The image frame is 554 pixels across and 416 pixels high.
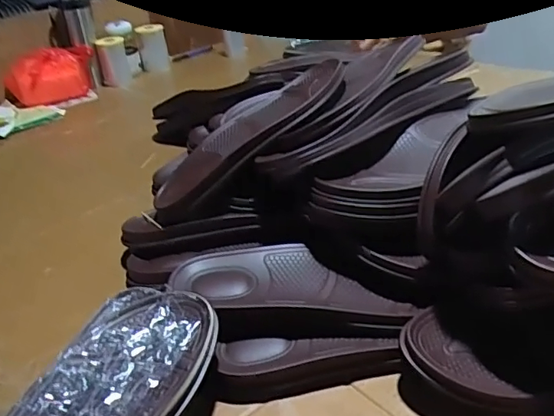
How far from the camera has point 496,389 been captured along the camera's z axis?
1.245ft

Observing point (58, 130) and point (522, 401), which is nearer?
point (522, 401)

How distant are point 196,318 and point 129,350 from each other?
5.5cm

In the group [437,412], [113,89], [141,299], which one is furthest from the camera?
[113,89]

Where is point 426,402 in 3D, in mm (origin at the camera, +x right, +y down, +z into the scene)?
(110, 143, 400)

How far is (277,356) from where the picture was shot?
442 millimetres

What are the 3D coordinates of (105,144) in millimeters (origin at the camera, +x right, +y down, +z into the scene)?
(-304, -112, 946)

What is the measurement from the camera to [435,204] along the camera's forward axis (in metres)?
0.42

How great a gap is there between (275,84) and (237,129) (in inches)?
6.55

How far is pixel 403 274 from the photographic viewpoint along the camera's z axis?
18.20 inches

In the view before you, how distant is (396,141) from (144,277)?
29.2 centimetres

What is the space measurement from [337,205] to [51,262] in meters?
0.34

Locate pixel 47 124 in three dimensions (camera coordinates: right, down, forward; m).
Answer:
(-0.457, -0.166, 1.063)

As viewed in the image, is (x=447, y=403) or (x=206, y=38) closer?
(x=447, y=403)

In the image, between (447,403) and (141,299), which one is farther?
(141,299)

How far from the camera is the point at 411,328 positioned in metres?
0.41

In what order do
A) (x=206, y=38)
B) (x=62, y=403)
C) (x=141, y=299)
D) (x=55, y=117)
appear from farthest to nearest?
(x=206, y=38)
(x=55, y=117)
(x=141, y=299)
(x=62, y=403)

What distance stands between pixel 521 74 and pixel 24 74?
1.01 meters

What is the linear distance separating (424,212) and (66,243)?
16.86 inches

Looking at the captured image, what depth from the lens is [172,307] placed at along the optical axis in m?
0.43

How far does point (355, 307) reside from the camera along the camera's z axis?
455 mm

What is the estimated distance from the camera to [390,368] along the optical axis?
432 millimetres

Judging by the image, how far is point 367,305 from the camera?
1.497 feet
